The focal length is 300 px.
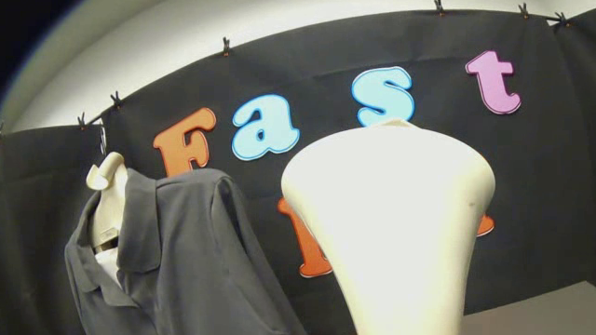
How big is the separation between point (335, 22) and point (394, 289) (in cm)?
125.9

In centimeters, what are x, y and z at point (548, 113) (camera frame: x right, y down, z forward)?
(94.8, -32.4, 91.5)

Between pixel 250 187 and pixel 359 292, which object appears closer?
pixel 359 292

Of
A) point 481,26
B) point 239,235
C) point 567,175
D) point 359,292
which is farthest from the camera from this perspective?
point 481,26

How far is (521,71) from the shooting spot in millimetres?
961

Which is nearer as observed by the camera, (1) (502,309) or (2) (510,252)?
(1) (502,309)

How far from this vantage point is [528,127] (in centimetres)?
93.0

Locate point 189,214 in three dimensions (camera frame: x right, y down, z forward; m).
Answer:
(-0.155, 0.062, 0.404)

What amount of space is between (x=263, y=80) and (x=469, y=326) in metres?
1.102

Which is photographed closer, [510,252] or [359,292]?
[359,292]

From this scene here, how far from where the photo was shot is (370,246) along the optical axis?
105 millimetres

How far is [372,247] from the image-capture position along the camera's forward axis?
4.11 inches

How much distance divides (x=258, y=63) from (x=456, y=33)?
2.564 feet

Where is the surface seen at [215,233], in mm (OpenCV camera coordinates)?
(-114, 90, 390)

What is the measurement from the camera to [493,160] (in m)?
0.943

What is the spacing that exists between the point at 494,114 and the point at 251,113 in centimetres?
89.3

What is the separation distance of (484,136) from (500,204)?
301mm

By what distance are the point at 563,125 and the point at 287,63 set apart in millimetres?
1134

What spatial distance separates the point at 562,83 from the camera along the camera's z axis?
91.7 cm

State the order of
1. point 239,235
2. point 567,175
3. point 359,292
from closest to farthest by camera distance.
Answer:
1. point 359,292
2. point 239,235
3. point 567,175

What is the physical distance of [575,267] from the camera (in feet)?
2.606

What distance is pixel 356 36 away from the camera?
1090 mm

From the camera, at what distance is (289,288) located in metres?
1.032
